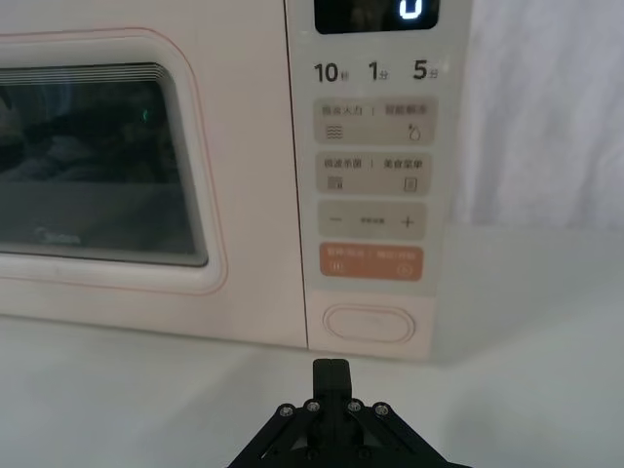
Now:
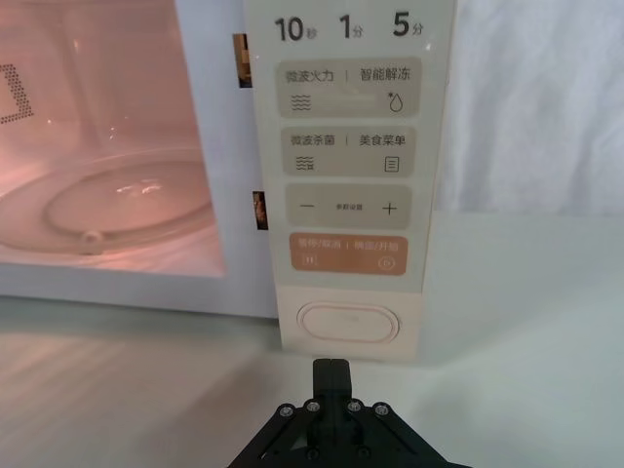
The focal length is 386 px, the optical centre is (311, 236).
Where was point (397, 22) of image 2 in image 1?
[416, 68]
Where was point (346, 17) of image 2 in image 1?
[374, 63]
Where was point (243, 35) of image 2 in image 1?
[288, 77]
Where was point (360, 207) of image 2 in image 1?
[382, 220]
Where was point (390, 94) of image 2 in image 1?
[410, 125]
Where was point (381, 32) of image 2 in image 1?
[403, 76]
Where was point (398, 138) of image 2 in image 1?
[416, 163]
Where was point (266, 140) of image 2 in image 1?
[303, 163]
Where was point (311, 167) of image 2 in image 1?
[340, 186]
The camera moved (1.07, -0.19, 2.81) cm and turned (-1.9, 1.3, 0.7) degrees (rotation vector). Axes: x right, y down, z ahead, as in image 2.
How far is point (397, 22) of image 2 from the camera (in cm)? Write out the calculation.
Match in image 1: (416, 68)
Lens distortion: small
With the camera's turn undone = (416, 68) rotated by (1.9, -1.3, -0.7) degrees = (406, 52)
Disparity in y = 52 − 22 = 30 px
Pixels from centre = 52 − 236 = -184 px
Depth = (focal length × move down − pixels from centre × move ahead) ÷ disparity = (386 × (-0.19) − (-184) × 2.81) ÷ 30 = (-73.34 − (-517.04)) ÷ 30 = 443.7 ÷ 30 = 14.8 cm
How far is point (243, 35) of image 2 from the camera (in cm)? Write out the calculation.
Match in image 1: (288, 77)
Lens distortion: small
With the camera's turn undone = (288, 77) rotated by (1.9, -1.3, -0.7) degrees = (277, 62)
Disparity in x = 277 − 243 = 34 px
Pixels from centre = 277 − 311 = -34 px
Depth = (focal length × move right − pixels from centre × move ahead) ÷ disparity = (386 × 1.07 − (-34) × 2.81) ÷ 34 = (413.02 − (-95.54)) ÷ 34 = 508.56 ÷ 34 = 15.0 cm
